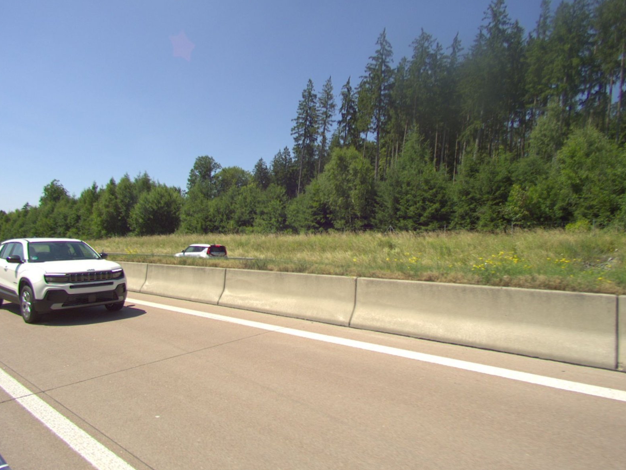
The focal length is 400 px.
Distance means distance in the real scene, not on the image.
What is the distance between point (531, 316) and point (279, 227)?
4569cm

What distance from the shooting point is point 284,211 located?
51444 millimetres

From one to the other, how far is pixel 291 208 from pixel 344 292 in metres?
48.2

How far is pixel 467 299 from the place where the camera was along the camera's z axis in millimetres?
5861

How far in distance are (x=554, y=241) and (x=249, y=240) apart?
29.7 metres

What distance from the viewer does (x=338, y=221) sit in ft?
149

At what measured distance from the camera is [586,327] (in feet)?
16.4

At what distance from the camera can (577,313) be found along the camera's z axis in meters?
5.10

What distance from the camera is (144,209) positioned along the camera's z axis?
213ft

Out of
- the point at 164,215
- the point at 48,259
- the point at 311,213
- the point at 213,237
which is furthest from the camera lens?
the point at 164,215

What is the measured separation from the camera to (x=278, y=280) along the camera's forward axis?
26.5ft

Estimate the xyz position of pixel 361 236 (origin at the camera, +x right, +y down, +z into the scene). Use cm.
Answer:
(465, 15, 3915)

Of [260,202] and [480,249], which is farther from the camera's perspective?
[260,202]

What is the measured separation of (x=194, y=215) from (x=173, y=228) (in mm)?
8734

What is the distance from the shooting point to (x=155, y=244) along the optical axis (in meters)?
55.2

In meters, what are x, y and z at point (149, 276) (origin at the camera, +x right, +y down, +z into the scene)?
(-4.68, 1.15, 11.04)

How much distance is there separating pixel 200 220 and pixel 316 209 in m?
22.5

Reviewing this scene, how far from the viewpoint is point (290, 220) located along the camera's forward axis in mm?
54377

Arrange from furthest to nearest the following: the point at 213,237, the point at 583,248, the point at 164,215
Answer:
the point at 164,215 > the point at 213,237 > the point at 583,248

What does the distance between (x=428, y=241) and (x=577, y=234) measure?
10572mm

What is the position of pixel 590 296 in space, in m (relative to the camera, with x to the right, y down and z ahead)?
(3.33, 0.72, 5.07)

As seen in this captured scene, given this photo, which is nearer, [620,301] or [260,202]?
[620,301]
